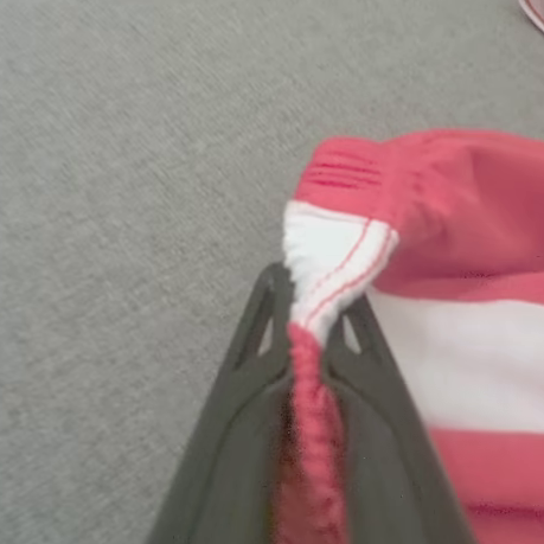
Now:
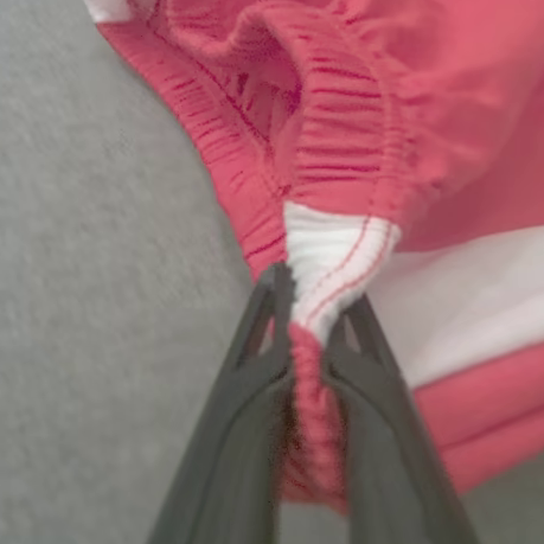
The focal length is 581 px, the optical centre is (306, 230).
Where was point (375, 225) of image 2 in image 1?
moved
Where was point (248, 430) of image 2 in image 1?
on the gripper
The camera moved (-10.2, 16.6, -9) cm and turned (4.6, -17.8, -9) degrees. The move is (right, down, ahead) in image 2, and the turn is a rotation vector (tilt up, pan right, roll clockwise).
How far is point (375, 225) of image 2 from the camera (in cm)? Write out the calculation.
In image 1: it moved, so can't triangulate
Estimated depth ≈ 10.0 cm
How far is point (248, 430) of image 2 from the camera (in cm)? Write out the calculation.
In image 1: it moves with the camera, so can't triangulate
Estimated depth ≈ 7.1 cm
